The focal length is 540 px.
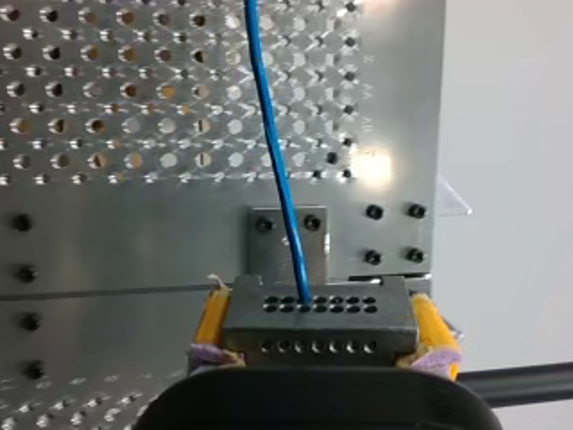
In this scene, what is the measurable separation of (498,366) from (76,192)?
33.3cm

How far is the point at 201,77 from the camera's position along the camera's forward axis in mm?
323

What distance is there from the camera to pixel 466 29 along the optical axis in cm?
36.7

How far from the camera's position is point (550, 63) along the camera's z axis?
38.1 centimetres

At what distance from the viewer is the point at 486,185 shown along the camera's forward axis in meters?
0.387

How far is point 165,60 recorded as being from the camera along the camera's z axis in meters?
0.321

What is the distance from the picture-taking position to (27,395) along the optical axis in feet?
1.104

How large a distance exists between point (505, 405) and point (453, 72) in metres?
0.258

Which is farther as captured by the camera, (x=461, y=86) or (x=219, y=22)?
(x=461, y=86)

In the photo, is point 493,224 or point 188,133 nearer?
point 188,133

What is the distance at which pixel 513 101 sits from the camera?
1.252ft

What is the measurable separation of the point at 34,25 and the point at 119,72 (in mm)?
49

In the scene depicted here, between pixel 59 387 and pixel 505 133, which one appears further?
pixel 505 133

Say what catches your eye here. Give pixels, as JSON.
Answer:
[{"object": "grey hole-dotted connector", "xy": [317, 326]}, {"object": "blue cable", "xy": [278, 162]}]

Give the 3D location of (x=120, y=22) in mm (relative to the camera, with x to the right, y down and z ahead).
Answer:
(-93, -108, 313)

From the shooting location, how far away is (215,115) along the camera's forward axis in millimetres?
327

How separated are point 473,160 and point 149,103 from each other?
0.224 meters

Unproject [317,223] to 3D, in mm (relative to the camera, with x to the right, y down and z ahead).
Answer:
(20, 5, 339)
